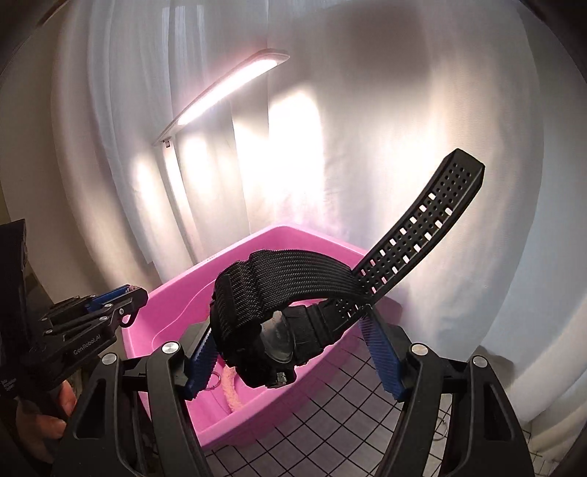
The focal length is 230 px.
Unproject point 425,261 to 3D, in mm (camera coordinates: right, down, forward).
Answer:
(158, 12, 244)

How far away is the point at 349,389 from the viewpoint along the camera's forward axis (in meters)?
0.326

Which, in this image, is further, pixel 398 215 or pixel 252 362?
pixel 398 215

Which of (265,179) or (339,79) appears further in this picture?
(265,179)

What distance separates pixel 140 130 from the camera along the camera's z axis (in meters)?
0.329

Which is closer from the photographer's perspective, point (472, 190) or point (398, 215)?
point (472, 190)

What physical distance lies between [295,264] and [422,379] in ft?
0.219

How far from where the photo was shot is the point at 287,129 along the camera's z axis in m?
0.314

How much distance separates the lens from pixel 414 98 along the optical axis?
20.3cm

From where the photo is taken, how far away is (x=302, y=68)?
0.231 meters

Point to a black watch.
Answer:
(279,323)

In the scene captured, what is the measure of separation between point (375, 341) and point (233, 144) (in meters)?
0.507

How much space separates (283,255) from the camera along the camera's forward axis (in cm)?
9.5

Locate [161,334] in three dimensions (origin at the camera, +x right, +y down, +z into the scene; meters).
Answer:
(-0.228, 0.143, 0.316)

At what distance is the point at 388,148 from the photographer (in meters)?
0.272

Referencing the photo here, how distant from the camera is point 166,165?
1.283ft

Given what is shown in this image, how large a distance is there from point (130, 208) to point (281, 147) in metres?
0.354

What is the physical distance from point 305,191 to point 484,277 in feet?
0.951
